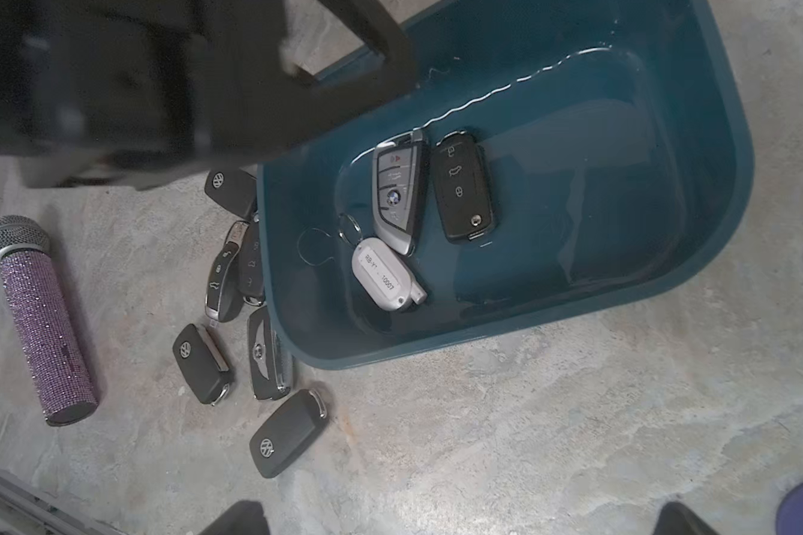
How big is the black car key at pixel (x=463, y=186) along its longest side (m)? roughly 0.066 m
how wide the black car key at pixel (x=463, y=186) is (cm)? roughly 3.4 cm
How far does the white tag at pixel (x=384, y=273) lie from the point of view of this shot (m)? roughly 0.270 m
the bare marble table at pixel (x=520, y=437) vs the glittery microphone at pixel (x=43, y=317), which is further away the glittery microphone
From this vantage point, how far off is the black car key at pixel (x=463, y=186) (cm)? roughly 25.1 cm
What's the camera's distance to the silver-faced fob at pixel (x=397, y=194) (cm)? roughly 27.3 cm
